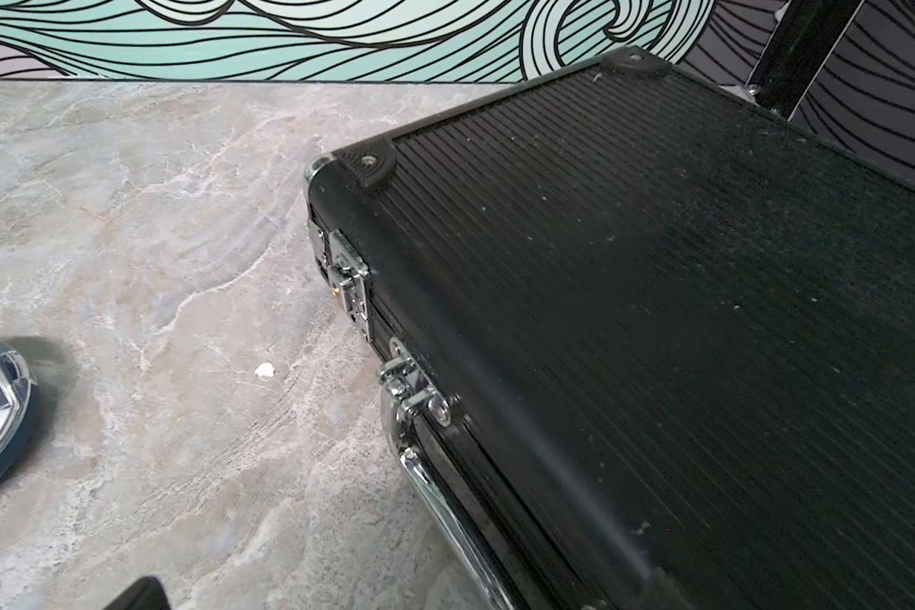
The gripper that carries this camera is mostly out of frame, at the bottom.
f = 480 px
lateral and vertical end effector move to the black latched case seen at (x=736, y=354) (cm; positive means left and down) ... (-11, -2)
approach-axis distance from the jaw tips to the black latched case seen at (x=736, y=354) (cm) ... 7
